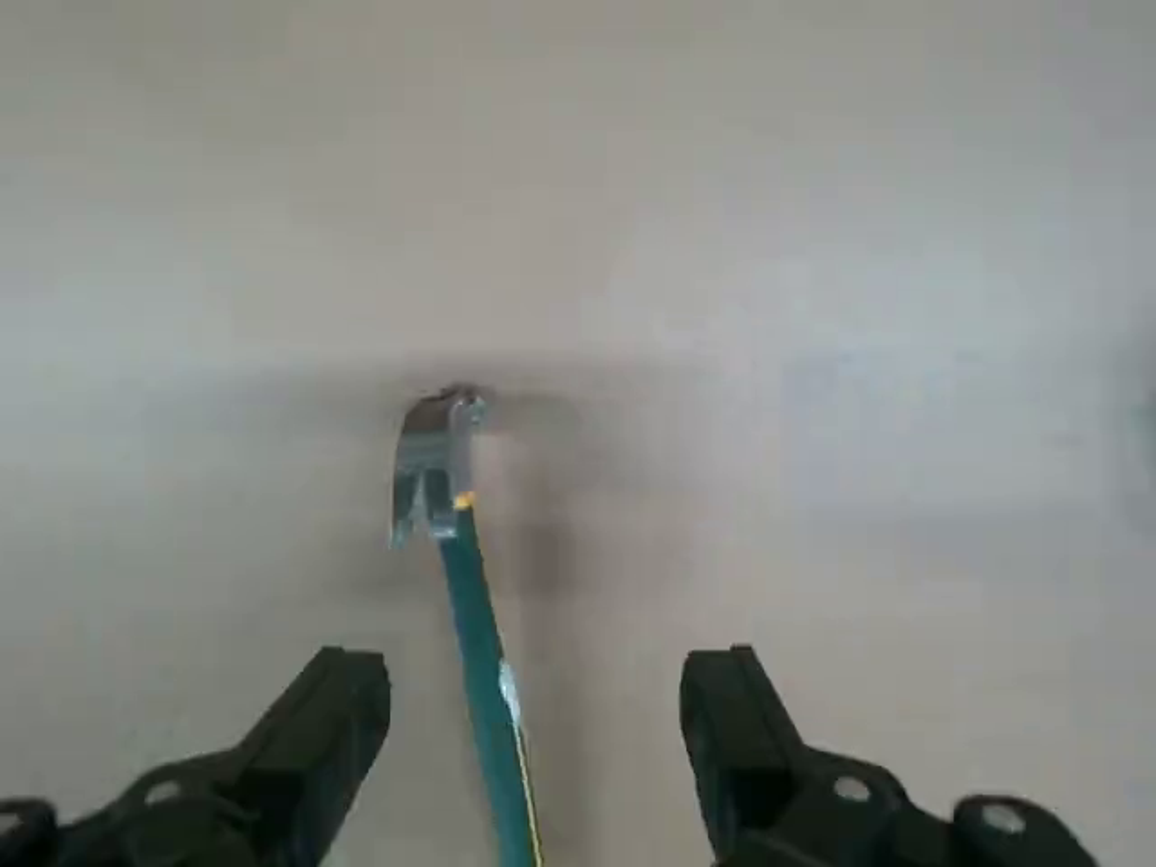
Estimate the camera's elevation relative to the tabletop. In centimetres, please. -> 34.7 centimeters
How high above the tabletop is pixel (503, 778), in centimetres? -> 4.1 centimeters
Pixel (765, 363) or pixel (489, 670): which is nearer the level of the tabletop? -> pixel (765, 363)
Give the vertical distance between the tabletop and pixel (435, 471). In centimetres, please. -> 7.5 centimeters
